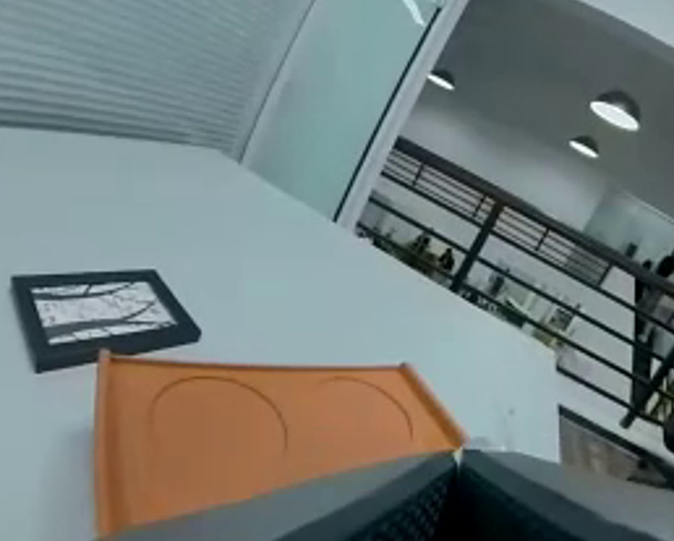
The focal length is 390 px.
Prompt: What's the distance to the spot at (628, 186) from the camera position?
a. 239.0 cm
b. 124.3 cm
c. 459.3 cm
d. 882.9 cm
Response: c.

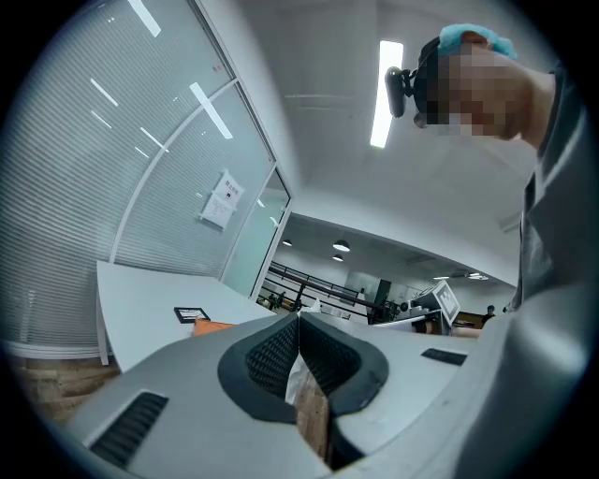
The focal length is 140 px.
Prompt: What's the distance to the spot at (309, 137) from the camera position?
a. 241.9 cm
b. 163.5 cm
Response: a.

